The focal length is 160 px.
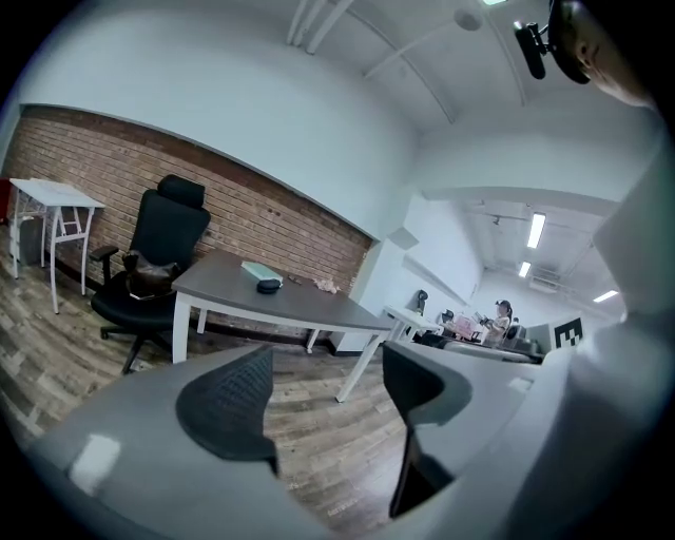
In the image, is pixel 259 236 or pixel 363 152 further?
pixel 363 152

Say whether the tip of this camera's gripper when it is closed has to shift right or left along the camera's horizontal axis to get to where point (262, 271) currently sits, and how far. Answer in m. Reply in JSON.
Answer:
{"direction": "left", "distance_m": 0.454}

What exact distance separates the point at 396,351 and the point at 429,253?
9.104 feet

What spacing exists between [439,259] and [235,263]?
303.8 cm

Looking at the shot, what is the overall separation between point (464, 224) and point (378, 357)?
3420 mm

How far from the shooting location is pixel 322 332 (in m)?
1.770

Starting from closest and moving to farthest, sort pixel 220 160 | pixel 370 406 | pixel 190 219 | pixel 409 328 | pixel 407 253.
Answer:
pixel 190 219 → pixel 220 160 → pixel 370 406 → pixel 407 253 → pixel 409 328

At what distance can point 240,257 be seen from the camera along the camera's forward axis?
1137mm

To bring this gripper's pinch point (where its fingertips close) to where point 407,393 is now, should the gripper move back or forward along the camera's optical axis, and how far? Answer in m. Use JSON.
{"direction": "back", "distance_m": 0.050}

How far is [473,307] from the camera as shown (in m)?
4.818

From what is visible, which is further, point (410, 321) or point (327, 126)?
point (410, 321)

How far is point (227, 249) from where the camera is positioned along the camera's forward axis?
3.632ft

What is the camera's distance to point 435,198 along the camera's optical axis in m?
1.627

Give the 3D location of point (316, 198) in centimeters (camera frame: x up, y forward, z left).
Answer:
(56.2, 125.1, 13.6)

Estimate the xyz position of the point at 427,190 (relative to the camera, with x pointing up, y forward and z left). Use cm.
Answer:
(86.3, 154.2, -106.2)

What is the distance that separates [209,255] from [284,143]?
0.963 meters

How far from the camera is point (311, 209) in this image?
1.384 metres

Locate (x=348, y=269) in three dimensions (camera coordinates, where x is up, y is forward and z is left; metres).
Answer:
(-0.030, 1.753, -0.167)

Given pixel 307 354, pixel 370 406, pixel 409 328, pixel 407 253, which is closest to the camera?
pixel 370 406

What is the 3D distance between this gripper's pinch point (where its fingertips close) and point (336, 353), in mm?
1872

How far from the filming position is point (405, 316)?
1749 millimetres

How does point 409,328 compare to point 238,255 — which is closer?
point 238,255

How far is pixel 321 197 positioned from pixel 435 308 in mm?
3529

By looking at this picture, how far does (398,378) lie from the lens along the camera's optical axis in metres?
0.069

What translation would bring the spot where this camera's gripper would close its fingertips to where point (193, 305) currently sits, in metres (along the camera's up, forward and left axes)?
(-0.084, 0.339, 0.503)

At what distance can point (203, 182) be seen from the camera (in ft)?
2.945

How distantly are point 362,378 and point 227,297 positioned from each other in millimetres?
1579
